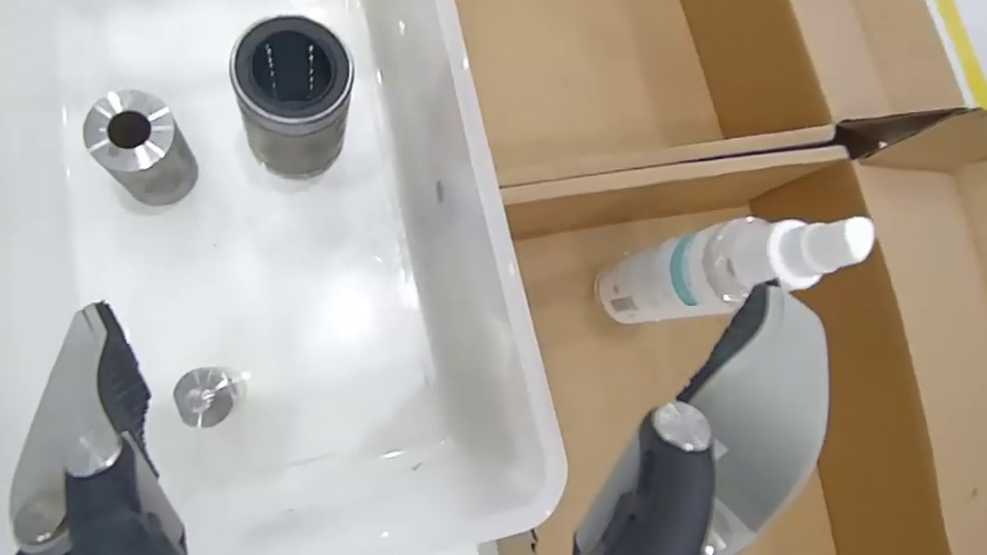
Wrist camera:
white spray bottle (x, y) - 719,264
